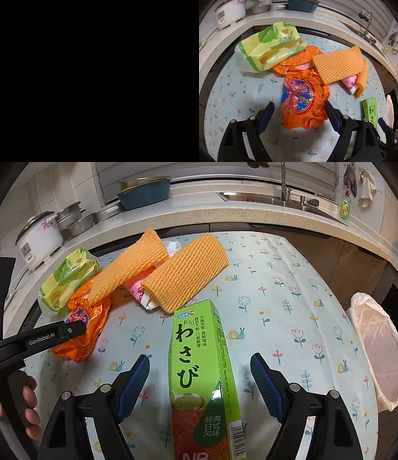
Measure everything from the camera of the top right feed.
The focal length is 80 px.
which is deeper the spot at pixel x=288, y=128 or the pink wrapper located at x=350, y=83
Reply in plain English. The pink wrapper located at x=350, y=83 lies farther out.
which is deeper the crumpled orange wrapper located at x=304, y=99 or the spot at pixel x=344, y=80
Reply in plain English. The spot at pixel x=344, y=80 lies farther out.
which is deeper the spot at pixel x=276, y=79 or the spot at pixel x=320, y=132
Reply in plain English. The spot at pixel x=276, y=79 lies farther out.
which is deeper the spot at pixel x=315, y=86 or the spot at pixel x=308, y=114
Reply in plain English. The spot at pixel x=315, y=86 lies farther out.
